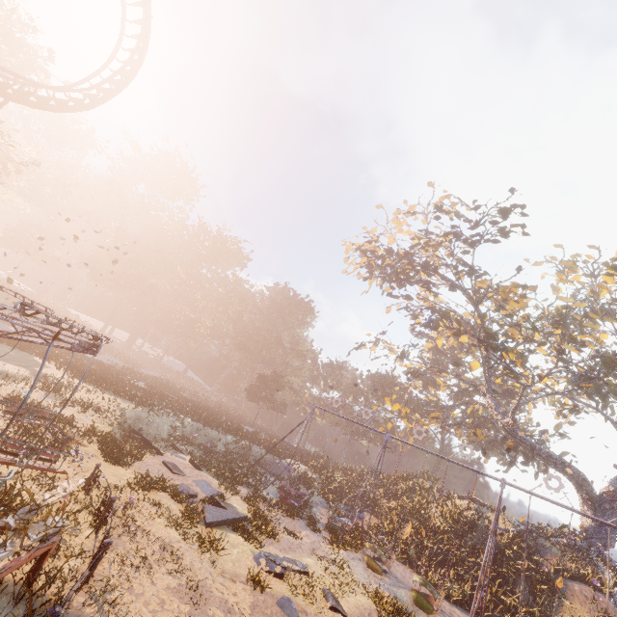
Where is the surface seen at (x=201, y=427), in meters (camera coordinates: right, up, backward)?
(-8.94, -9.90, -25.66)

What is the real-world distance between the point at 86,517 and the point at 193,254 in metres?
66.6

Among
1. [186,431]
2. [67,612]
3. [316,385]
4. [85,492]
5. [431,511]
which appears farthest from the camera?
[316,385]

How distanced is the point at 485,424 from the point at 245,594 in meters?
45.8

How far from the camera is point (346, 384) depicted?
6000 cm

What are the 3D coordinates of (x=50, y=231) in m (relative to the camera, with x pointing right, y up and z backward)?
(-45.58, 13.55, -54.53)

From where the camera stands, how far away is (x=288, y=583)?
9.70 metres

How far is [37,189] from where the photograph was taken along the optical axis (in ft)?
146

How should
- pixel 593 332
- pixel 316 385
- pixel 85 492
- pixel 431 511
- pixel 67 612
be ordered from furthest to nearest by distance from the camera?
pixel 316 385, pixel 593 332, pixel 431 511, pixel 85 492, pixel 67 612

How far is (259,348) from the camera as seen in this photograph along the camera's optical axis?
58.2m

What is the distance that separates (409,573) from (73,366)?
84.4 feet

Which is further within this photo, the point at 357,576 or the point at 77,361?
the point at 77,361

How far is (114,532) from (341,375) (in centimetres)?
6086

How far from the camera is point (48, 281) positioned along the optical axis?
193 feet

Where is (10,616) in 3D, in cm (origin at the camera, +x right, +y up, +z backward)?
(-442, -456, -457)

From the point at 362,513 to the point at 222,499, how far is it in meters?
8.13

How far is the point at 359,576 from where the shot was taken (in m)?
13.7

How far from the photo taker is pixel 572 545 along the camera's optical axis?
21141 mm

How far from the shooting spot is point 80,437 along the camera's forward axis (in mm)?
12453

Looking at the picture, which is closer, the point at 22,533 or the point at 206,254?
the point at 22,533

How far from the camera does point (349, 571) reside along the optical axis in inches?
522

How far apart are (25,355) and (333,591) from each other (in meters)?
22.6

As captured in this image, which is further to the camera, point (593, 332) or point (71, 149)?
point (71, 149)
